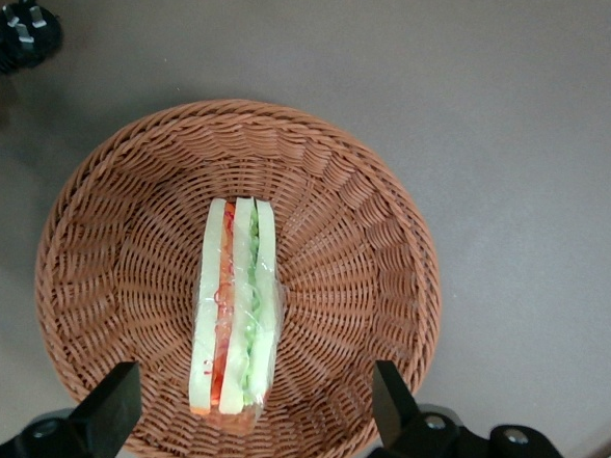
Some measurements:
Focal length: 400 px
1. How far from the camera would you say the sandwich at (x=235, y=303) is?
25 cm
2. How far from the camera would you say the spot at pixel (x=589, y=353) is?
35 cm
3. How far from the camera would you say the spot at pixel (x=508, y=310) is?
34 cm
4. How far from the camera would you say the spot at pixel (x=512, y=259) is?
34 cm
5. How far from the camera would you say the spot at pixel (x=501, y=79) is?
31 cm
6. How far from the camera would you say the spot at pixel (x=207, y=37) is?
31 cm
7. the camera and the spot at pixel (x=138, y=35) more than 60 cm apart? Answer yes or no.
no
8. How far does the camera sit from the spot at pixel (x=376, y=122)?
32 cm
